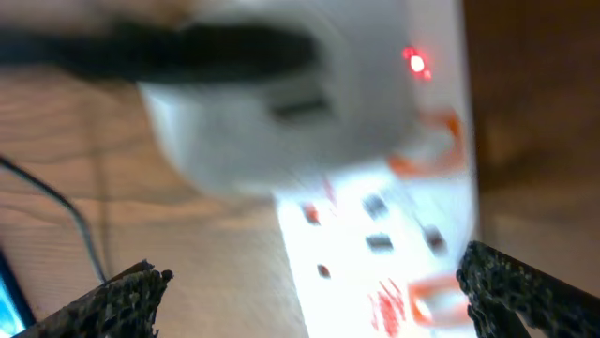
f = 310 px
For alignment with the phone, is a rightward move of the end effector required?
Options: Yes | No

No

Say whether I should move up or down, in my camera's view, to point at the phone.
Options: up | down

down

